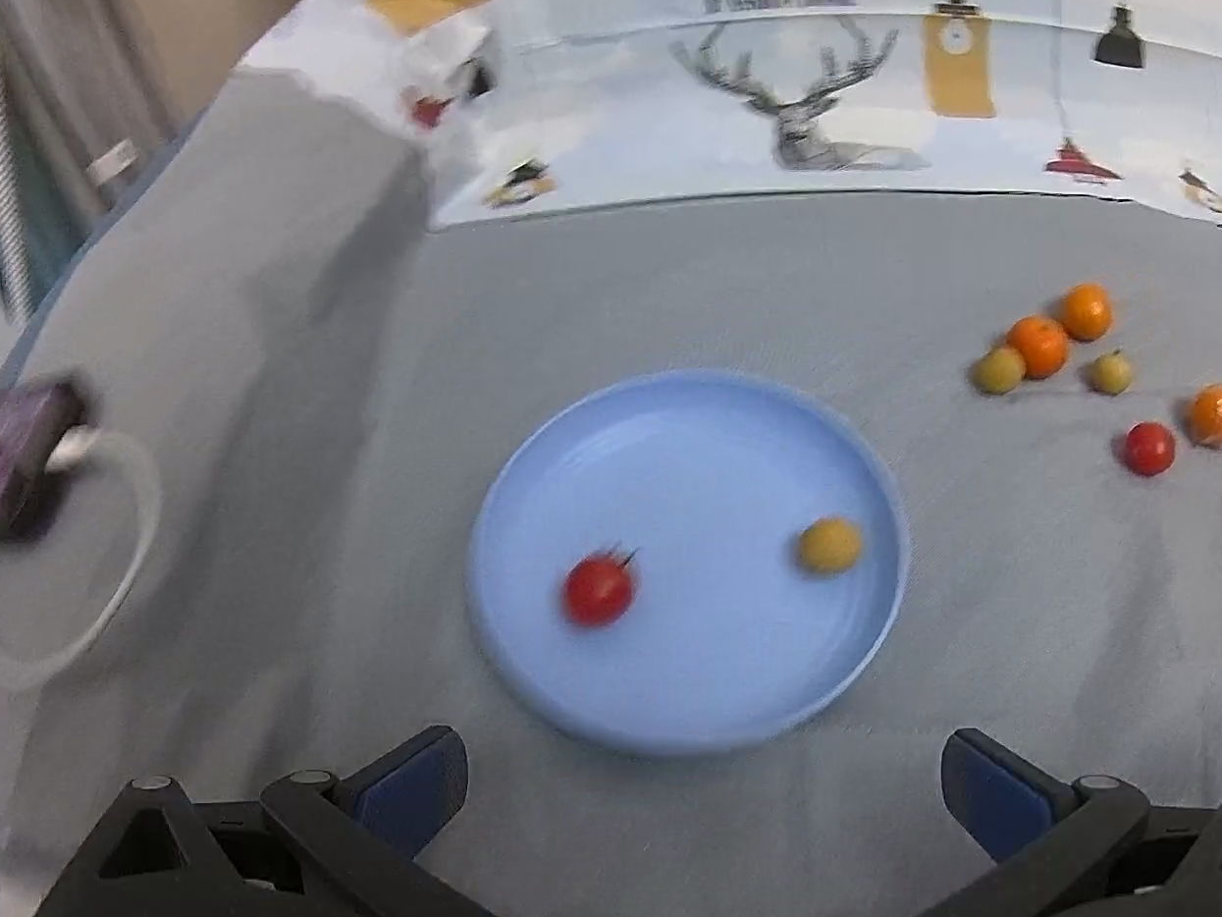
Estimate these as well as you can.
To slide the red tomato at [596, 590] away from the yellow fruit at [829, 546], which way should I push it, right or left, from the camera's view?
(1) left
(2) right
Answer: 1
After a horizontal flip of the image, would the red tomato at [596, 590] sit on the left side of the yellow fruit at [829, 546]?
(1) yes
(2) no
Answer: 2
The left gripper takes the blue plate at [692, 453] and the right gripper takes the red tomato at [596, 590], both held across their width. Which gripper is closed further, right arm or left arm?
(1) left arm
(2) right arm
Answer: 2
